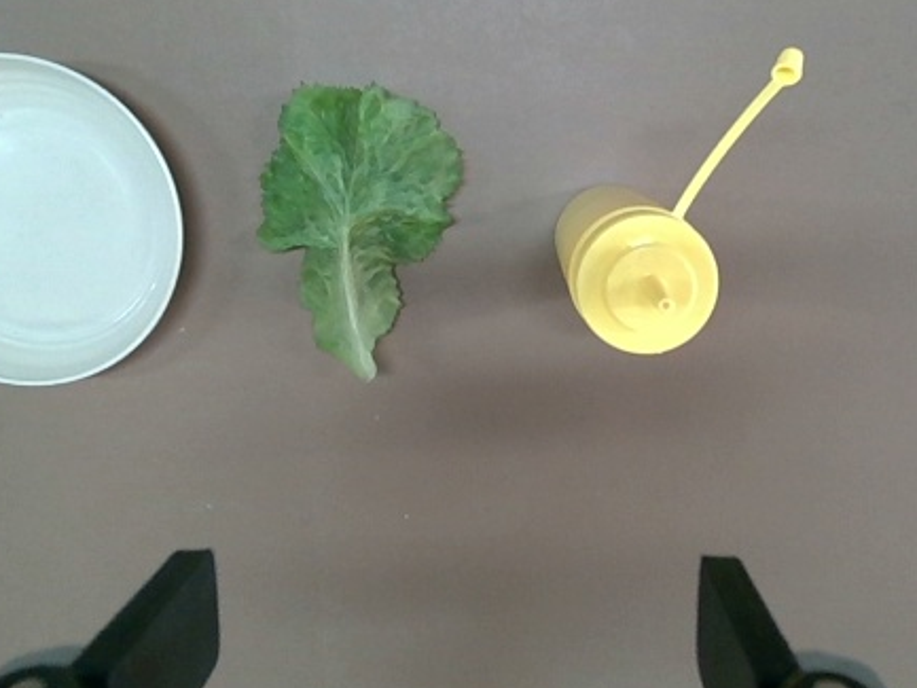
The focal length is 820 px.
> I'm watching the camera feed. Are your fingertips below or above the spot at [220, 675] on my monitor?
The fingertips appear above the spot at [220, 675] in the picture.
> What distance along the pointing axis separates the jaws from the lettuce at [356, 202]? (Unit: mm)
It's 336 mm.
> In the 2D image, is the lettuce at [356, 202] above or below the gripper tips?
The lettuce at [356, 202] appears above the gripper tips in the 2D image.
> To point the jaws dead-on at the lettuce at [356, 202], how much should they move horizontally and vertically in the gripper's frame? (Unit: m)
Go 0.08 m to the left and 0.07 m up.
